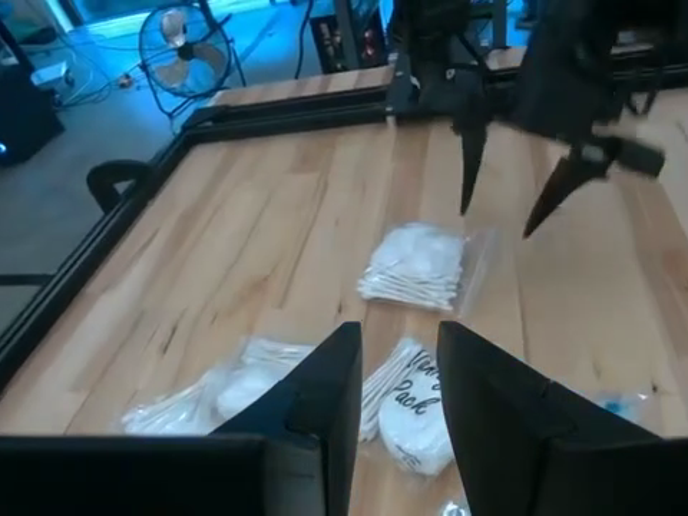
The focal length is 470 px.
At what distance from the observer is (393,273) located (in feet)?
1.291

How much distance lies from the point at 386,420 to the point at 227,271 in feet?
0.820

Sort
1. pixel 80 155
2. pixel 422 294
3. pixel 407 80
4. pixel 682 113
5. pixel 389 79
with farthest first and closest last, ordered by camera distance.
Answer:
pixel 80 155 → pixel 389 79 → pixel 407 80 → pixel 682 113 → pixel 422 294

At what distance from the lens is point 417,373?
1.038 feet

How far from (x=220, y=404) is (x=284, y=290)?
0.133 m

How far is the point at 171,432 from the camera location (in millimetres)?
332

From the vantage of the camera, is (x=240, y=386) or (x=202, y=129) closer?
(x=240, y=386)

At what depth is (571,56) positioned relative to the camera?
299mm

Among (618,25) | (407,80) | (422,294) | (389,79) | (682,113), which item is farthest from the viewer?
(389,79)

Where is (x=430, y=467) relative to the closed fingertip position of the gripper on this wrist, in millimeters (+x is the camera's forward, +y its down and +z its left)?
(163, 105, -37)

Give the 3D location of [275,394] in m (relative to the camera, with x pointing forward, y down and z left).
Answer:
(0.069, 0.020, 0.010)

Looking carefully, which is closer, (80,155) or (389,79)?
(389,79)

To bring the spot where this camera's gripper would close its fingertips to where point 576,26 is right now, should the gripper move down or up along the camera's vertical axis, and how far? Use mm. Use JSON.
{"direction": "up", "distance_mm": 173}

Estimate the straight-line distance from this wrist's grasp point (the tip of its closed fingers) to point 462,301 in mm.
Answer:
279

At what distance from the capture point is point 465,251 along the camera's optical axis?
0.416 metres

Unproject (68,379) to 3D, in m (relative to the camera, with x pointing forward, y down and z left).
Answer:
(0.422, 0.108, 0.246)

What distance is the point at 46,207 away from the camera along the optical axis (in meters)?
2.609

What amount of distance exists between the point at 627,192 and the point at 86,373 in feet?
1.707

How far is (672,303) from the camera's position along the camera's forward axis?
1.069 ft

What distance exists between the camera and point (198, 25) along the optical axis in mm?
3233

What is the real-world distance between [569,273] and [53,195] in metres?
2.987

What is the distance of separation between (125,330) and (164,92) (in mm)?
3202

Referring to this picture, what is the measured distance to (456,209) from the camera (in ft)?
1.513

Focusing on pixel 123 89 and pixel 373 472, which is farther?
pixel 123 89

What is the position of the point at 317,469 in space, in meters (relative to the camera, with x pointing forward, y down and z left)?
(0.052, 0.024, 0.003)

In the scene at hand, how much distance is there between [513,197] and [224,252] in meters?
0.305

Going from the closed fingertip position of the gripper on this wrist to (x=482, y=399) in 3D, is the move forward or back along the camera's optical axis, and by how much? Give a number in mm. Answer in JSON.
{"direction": "back", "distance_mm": 33}
